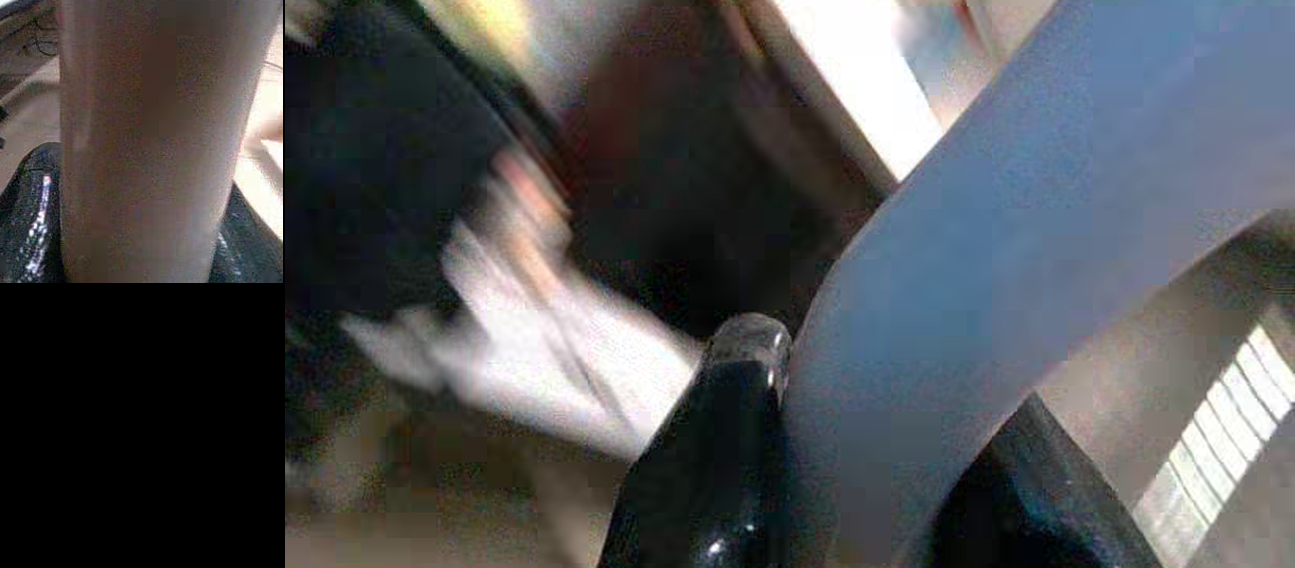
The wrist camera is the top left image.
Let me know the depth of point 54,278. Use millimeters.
59 mm
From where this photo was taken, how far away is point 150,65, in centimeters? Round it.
6 cm
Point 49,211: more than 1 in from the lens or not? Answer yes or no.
yes
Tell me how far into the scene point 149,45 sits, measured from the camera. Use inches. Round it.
2 in
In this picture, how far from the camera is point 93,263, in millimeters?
57 mm
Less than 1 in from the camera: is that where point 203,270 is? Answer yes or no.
no
